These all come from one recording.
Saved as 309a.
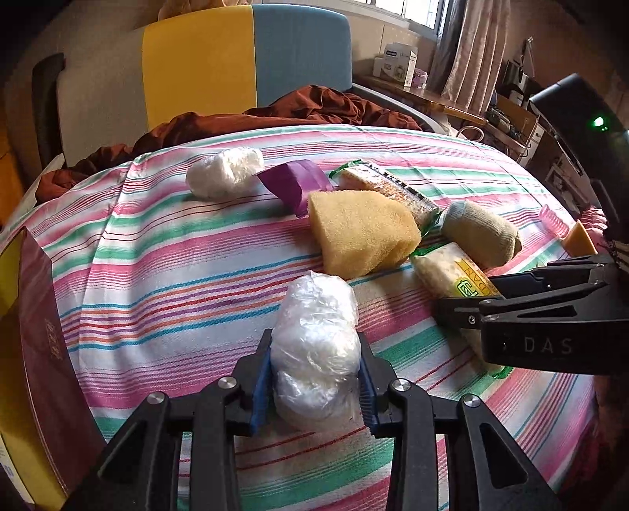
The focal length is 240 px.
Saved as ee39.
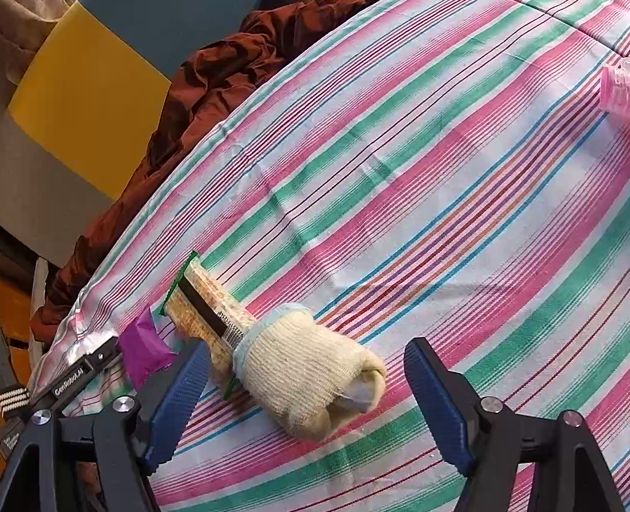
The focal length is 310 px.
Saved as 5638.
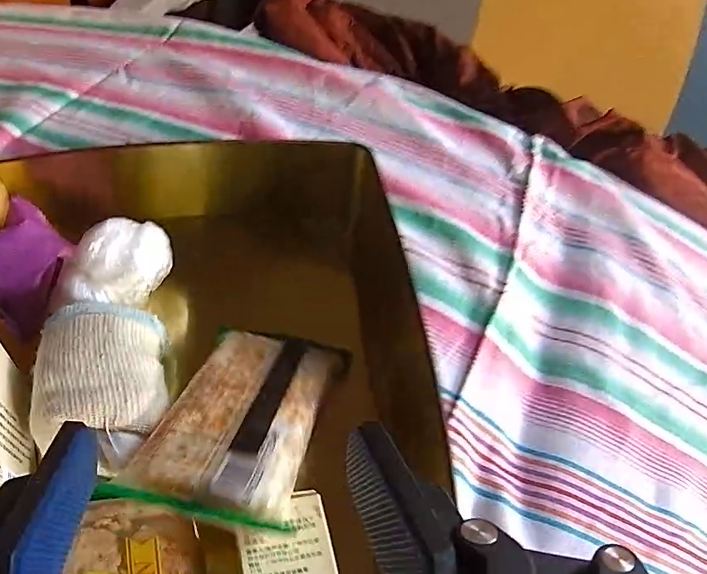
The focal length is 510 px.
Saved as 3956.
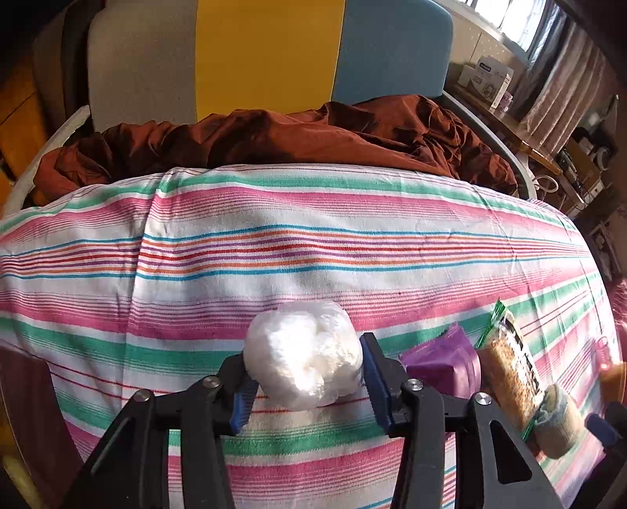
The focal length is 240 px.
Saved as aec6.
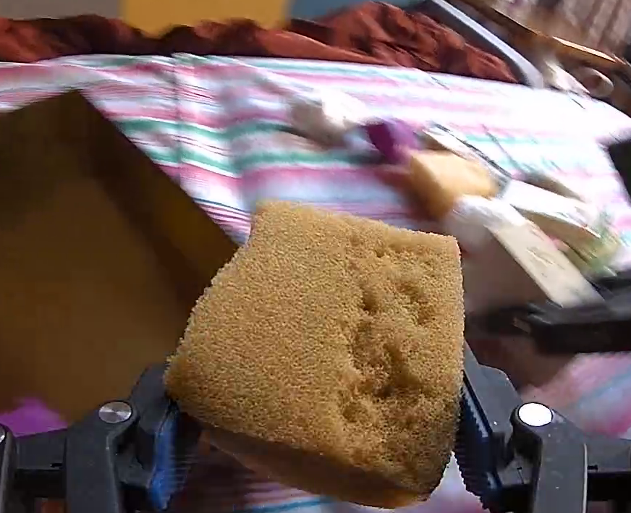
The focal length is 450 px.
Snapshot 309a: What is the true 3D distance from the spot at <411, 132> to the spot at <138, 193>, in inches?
17.8 in.
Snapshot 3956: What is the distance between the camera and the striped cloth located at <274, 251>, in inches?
5.9 in.
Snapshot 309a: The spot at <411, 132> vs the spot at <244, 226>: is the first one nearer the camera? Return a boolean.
False
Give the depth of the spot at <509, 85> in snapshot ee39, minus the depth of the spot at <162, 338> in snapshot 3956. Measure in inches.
2.1 in.
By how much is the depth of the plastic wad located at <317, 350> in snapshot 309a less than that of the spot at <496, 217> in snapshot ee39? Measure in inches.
2.6 in.
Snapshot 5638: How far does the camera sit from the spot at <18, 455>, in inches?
5.9 in.
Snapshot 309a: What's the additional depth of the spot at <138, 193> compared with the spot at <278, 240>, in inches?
1.4 in.
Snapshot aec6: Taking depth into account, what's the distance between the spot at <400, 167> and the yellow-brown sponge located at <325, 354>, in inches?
13.1 in.
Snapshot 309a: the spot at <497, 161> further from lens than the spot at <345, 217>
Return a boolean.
True
